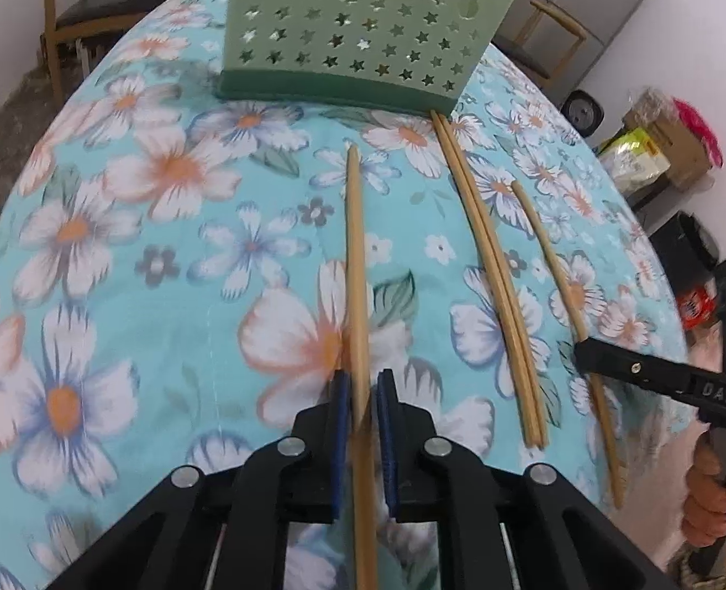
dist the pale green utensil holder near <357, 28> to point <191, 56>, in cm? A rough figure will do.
Between the pale green utensil holder near <357, 28> and point <191, 56>, the distance is 13 cm.
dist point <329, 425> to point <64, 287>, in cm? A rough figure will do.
Between point <329, 425> and point <64, 287>, the distance is 11 cm.
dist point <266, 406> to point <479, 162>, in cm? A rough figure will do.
Between point <266, 406> and point <479, 162>, the distance is 21 cm.
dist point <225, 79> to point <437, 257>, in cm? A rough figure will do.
Between point <225, 79> and point <437, 257>, the distance is 17 cm.
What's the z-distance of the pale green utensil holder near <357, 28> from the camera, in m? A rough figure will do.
The distance from the camera to the pale green utensil holder near <357, 28> is 0.16 m.
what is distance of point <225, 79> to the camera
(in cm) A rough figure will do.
The z-distance from the camera to point <225, 79> is 17 cm.
